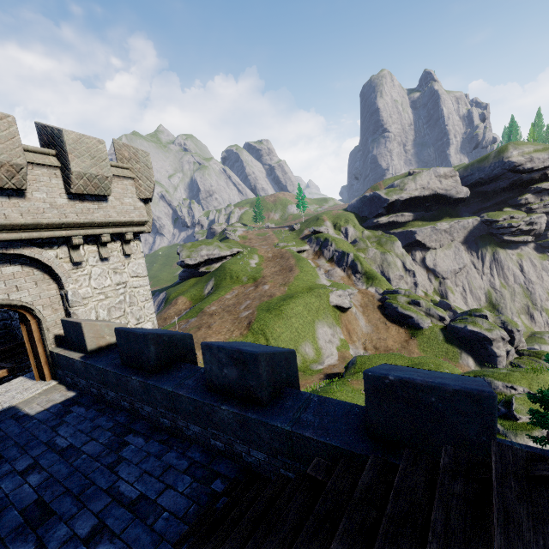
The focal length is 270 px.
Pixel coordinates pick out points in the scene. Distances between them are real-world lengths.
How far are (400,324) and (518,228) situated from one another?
4779 cm

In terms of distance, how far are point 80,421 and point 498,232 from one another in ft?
263

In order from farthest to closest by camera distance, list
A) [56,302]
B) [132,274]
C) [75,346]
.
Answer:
[132,274] → [56,302] → [75,346]

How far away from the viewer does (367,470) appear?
278cm

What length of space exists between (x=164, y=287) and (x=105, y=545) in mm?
72523

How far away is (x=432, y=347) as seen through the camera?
112 ft

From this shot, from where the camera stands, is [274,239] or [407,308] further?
[274,239]

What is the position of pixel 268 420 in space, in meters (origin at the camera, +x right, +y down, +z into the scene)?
(-0.10, 2.27, 4.25)

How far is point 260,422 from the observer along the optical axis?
14.1 ft

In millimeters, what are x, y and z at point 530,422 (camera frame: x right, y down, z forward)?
(12141, 7016, 13016)

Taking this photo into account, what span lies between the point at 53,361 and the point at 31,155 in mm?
6116

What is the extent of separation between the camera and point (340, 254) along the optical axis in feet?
177

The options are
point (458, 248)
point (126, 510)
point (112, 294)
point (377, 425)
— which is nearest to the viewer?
point (377, 425)

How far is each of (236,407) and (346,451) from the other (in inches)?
75.9

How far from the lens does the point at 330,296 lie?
1453 inches

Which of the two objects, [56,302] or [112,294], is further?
[112,294]

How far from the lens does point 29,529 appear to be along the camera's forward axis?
4.07 metres

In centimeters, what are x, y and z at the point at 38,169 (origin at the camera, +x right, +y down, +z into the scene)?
(-680, -303, 790)

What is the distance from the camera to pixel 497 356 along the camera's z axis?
3102cm

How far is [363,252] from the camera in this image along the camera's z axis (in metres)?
60.7

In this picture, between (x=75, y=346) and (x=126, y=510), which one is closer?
(x=126, y=510)

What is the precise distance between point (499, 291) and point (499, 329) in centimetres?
3877

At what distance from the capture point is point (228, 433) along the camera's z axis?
15.6 ft
